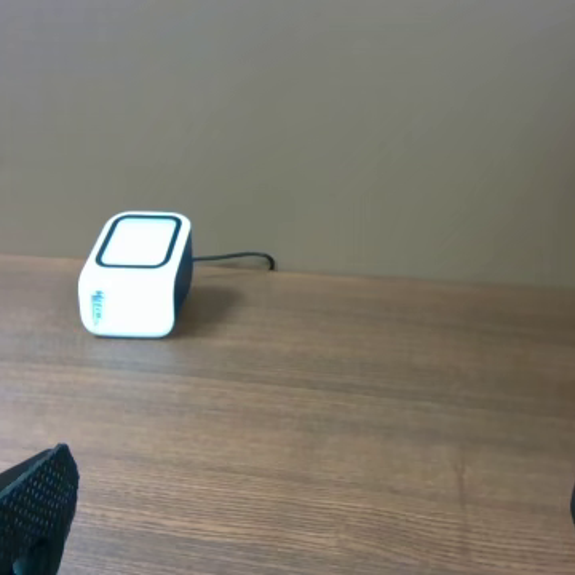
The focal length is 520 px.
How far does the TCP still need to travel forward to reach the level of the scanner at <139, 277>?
36.4 cm
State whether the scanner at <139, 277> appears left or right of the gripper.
left
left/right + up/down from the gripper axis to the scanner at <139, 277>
17.3 cm to the left and 12.0 cm down
